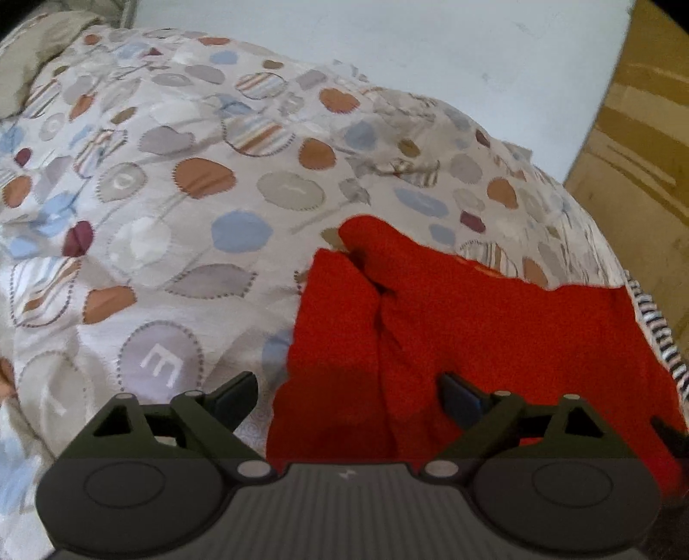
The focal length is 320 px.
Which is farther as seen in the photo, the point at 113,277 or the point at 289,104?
the point at 289,104

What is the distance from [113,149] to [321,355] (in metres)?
0.301

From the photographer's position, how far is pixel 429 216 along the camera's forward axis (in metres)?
0.354

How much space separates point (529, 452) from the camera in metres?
0.060

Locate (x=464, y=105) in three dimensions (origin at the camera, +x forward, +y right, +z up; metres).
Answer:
(1.128, 0.503, 0.834)

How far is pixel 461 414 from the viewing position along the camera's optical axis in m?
0.122

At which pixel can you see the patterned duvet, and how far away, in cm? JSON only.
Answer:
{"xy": [180, 207], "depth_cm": 24.3}

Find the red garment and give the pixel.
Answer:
[495,326]

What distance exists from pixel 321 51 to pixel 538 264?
1.228 metres

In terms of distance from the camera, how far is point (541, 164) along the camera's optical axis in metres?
1.242

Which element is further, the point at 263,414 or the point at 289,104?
the point at 289,104

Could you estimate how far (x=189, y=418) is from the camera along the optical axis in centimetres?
7.9

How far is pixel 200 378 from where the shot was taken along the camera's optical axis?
15.8 centimetres

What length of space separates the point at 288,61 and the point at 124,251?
1.530ft

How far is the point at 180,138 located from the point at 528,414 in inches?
14.06

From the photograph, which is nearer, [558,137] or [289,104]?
[289,104]

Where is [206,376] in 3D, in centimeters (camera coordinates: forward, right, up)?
(15.9, -7.7, -4.2)

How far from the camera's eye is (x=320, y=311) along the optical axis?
180mm

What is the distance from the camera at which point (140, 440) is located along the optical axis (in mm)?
62
